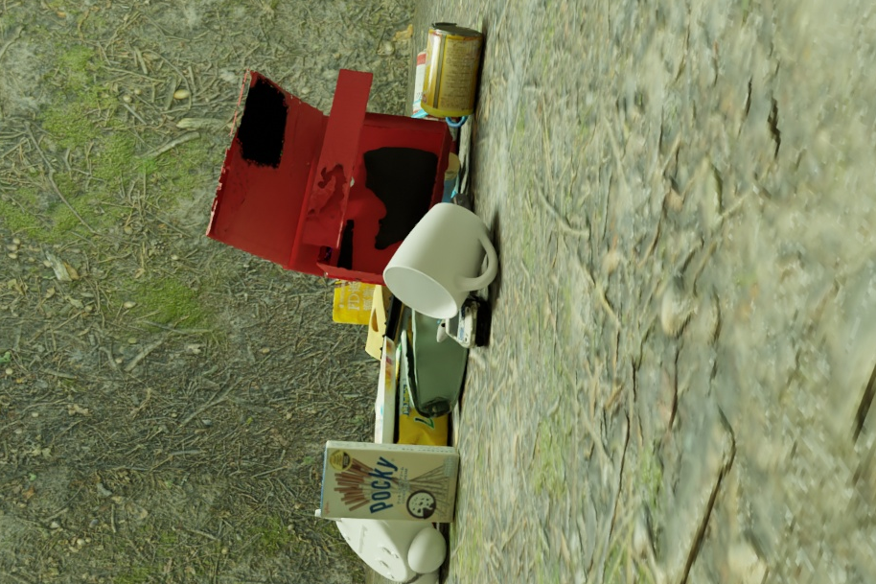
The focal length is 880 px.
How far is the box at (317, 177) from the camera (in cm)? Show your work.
Opposite edges: (228, 148), (440, 200)
Physical size: about 26.8 cm
Size in the image = sqrt((440 - 228)^2 + (200 - 148)^2) = 218 px
Distance = focal length * physical size / size in the image = 880 * 26.8 / 218 = 108.2 cm
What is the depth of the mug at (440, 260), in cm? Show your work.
Opposite edges: (481, 218), (405, 305)
Physical size: about 11.1 cm
Size in the image = sqrt((481 - 405)^2 + (305 - 218)^2) = 116 px
Distance = focal length * physical size / size in the image = 880 * 11.1 / 116 = 84.2 cm
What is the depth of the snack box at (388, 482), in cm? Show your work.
Opposite edges: (322, 478), (458, 485)
Physical size: about 15.2 cm
Size in the image = sqrt((458 - 322)^2 + (485 - 478)^2) = 136 px
Distance = focal length * physical size / size in the image = 880 * 15.2 / 136 = 98.4 cm
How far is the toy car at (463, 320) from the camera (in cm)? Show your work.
Opposite edges: (475, 296), (466, 349)
Physical size: about 5.4 cm
Size in the image = sqrt((475 - 466)^2 + (349 - 296)^2) = 54 px
Distance = focal length * physical size / size in the image = 880 * 5.4 / 54 = 88.0 cm
